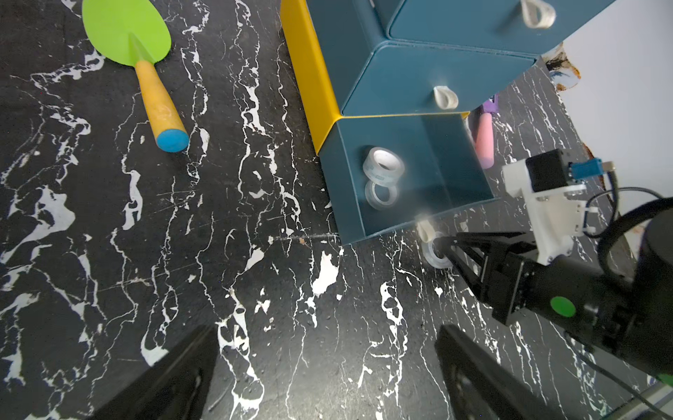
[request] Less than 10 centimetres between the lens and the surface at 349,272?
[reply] no
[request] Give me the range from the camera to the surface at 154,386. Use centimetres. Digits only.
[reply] 6.5
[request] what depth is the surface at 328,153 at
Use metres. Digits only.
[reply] 0.253
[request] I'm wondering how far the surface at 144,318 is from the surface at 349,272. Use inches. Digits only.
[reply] 7.2
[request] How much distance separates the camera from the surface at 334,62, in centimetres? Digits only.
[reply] 20.5
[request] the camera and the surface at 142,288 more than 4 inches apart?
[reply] yes
